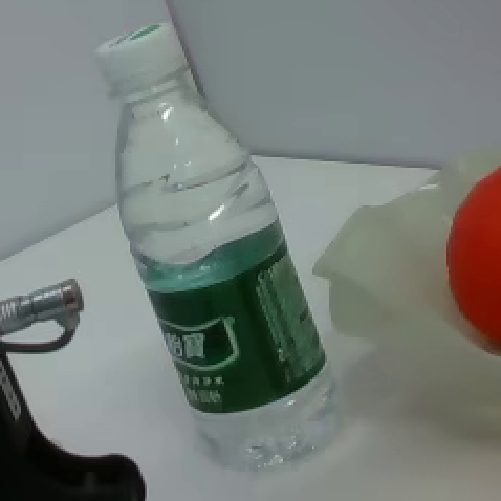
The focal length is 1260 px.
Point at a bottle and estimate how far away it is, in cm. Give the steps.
Location: (195, 200)
Edges: (136, 33), (282, 461)
Size in pixels = √((282 − 136)² + (461 − 33)²) = 452 px
Actual size ≈ 17.6 cm
Depth = focal length × actual size ÷ size in pixels = 1260 × 17.6 ÷ 452 = 49.1 cm
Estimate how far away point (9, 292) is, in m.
0.856
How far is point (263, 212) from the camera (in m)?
0.489
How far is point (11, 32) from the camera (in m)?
0.950
